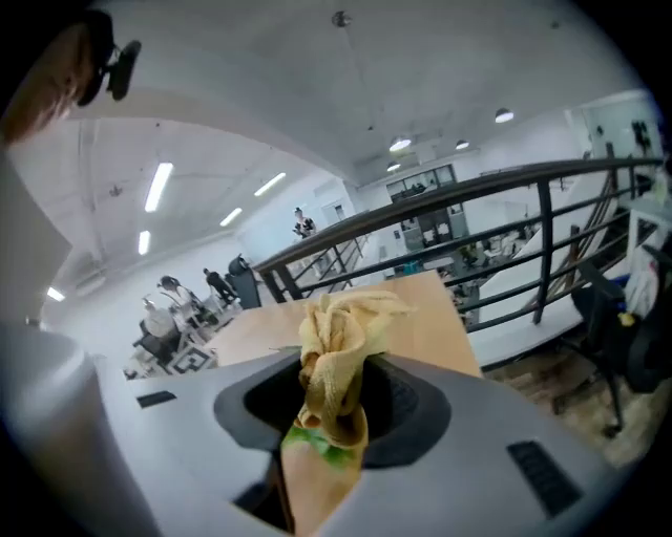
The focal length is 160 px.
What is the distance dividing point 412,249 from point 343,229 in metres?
7.484

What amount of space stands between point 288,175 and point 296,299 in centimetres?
522.1

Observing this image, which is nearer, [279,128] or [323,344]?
[323,344]

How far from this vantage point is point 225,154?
2.689 metres

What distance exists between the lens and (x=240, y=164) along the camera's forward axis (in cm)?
340.0

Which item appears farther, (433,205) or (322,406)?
(433,205)

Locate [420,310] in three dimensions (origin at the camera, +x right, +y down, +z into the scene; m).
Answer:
(0.226, 0.102, 0.387)

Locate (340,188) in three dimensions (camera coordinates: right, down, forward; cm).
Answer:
(16.2, -264.5, 462.5)

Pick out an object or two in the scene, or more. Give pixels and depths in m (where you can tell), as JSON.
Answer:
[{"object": "black railing", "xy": [505, 189]}, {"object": "cloth", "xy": [337, 341], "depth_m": 0.088}]

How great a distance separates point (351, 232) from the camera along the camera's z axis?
2.167ft

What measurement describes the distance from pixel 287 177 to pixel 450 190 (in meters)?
5.515

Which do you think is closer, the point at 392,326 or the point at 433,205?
the point at 392,326

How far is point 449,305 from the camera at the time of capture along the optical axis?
35.3cm

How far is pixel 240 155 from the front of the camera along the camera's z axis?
10.023 feet

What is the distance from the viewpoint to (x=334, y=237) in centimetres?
68.9

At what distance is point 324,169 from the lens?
2.930 meters

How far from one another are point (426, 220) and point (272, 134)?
7.245 meters

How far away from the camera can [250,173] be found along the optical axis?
4.140 meters
